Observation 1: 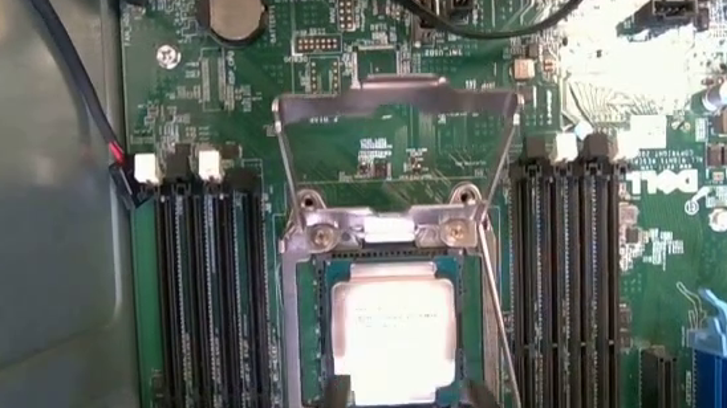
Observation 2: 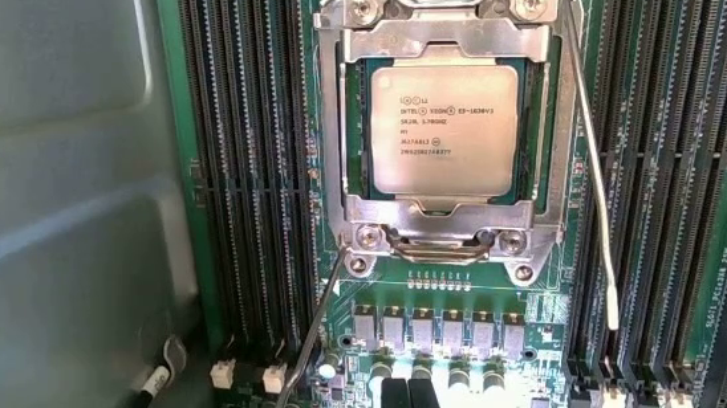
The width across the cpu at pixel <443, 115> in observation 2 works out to 44 mm.
